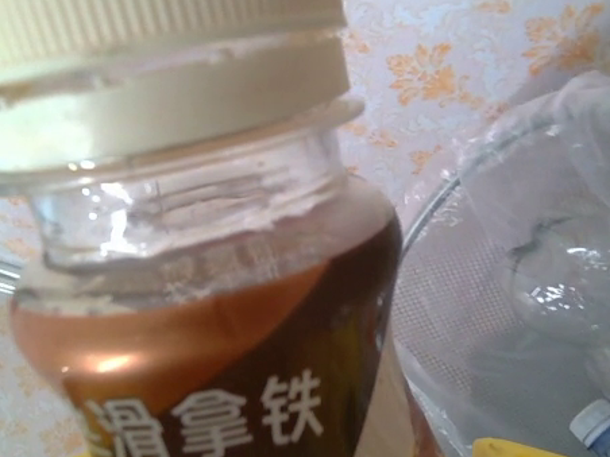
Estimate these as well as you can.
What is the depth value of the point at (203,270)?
56 mm
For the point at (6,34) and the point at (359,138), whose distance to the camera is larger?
The point at (359,138)
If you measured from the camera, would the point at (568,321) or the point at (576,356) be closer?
The point at (568,321)
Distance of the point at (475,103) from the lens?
390 mm
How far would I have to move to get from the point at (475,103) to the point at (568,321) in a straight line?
191 mm
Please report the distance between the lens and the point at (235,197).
61 mm
